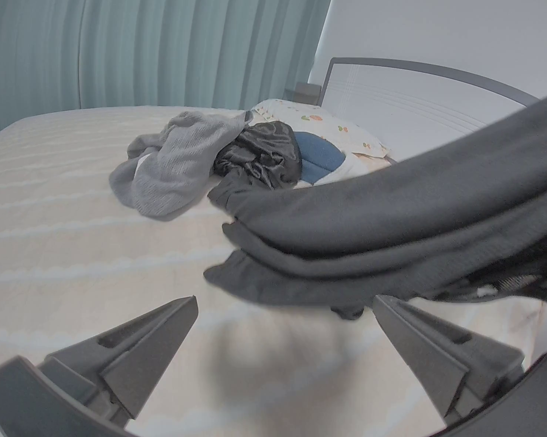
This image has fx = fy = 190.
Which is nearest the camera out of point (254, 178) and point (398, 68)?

Point (254, 178)

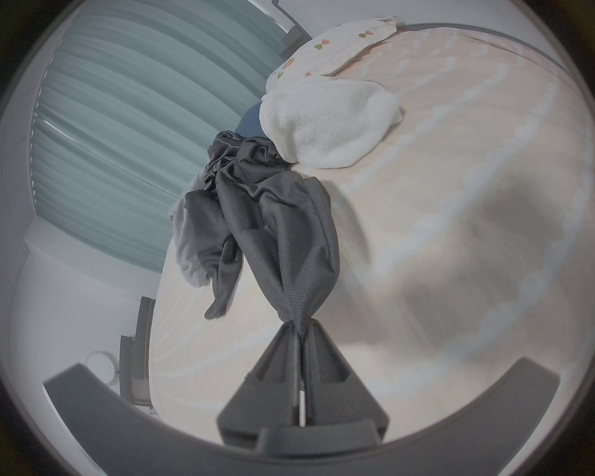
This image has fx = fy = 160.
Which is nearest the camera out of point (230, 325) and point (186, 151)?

Point (230, 325)

